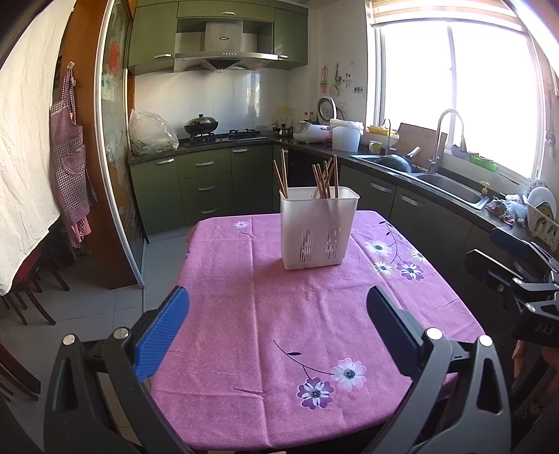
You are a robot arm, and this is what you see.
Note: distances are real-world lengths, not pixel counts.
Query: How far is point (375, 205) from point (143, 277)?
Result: Roughly 1.608 metres.
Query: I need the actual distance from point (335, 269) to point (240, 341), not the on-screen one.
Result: Roughly 0.248 metres.
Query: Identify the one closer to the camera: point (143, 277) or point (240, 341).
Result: Point (240, 341).
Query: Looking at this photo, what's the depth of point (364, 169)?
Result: Roughly 1.009 metres.
